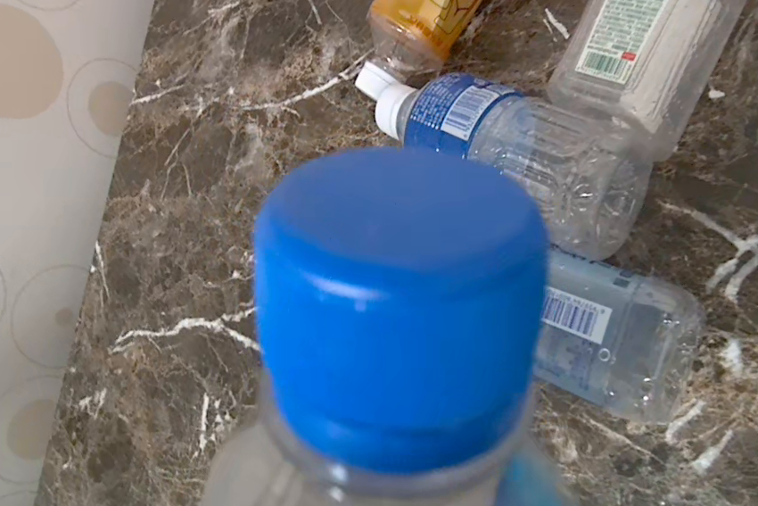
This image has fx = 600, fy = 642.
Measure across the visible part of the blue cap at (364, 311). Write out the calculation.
Real size: about 2.9 cm
Edge pixels: (256, 311), (542, 311)
Size in the image = 542 - 256 = 286 px
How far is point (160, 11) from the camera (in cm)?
64.0
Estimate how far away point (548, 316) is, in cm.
26.4
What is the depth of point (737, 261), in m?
0.279
